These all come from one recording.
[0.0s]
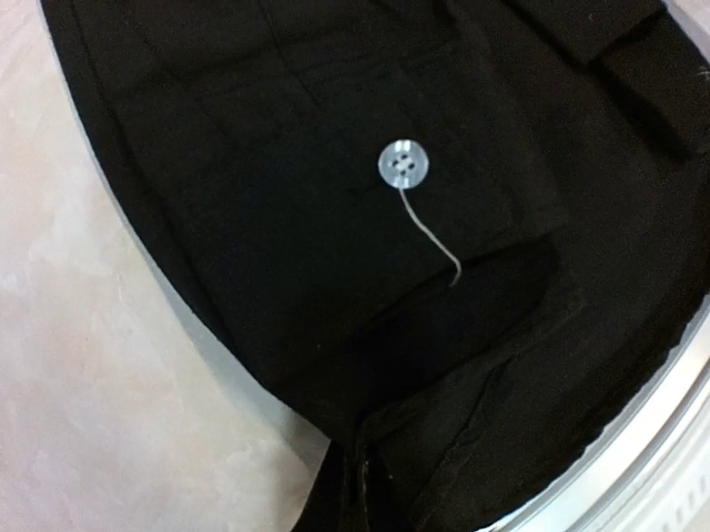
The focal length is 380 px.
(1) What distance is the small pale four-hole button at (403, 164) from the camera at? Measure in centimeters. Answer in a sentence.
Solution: The small pale four-hole button at (403, 164) sits about 9.1 cm away.
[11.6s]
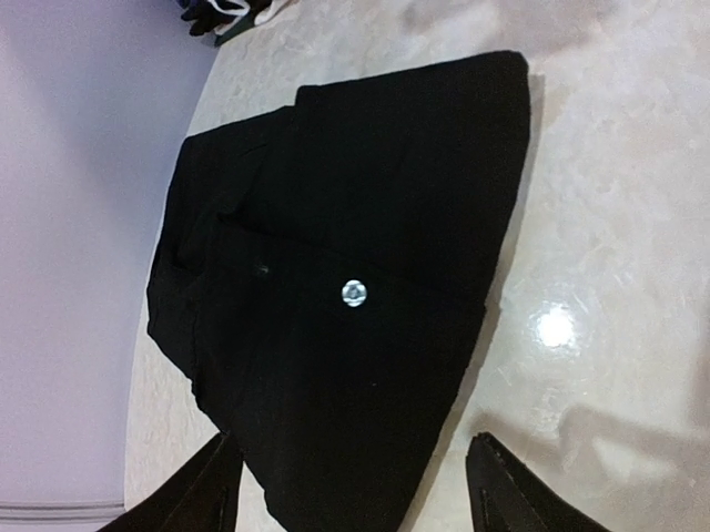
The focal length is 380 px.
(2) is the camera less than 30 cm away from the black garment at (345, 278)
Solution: yes
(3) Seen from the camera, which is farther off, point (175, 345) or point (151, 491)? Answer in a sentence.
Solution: I think point (151, 491).
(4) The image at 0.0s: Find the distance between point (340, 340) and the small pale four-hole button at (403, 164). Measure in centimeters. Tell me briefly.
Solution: Approximately 4.6 cm.
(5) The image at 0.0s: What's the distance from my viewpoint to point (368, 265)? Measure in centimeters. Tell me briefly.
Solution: 9.0 cm, roughly.
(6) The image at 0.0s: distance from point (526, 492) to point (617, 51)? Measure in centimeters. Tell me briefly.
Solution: 16.2 cm or so.
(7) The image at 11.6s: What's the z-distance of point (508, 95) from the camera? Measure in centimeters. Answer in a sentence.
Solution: The camera is 15.4 cm from point (508, 95).
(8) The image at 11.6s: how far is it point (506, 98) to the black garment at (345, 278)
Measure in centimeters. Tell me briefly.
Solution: Approximately 11.4 cm.
